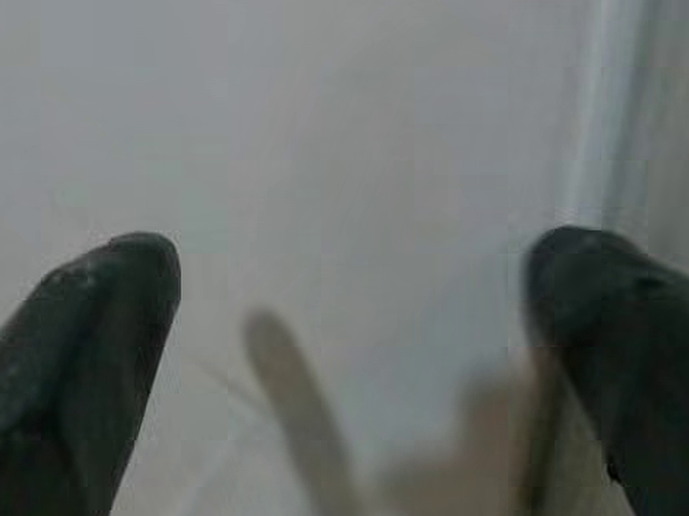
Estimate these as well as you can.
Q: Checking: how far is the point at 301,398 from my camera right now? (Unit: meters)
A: 0.183
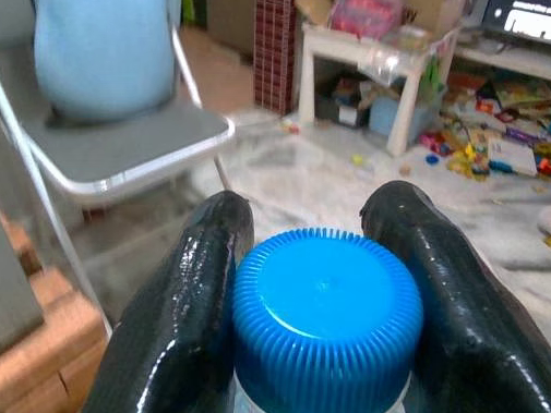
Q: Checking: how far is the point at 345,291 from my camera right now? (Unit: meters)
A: 0.068
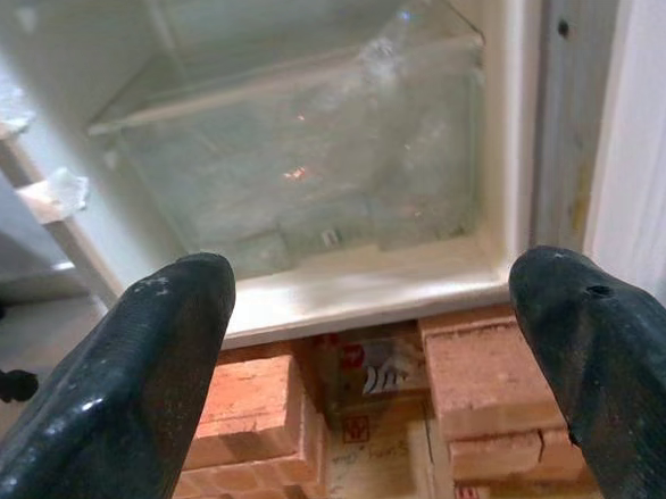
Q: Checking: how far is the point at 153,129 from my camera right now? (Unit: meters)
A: 0.465
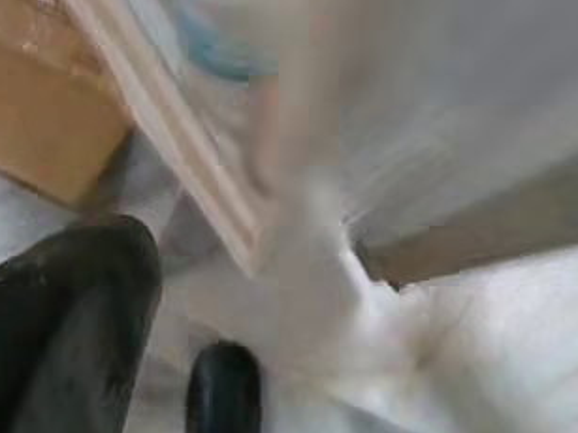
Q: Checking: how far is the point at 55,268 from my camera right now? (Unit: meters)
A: 0.079
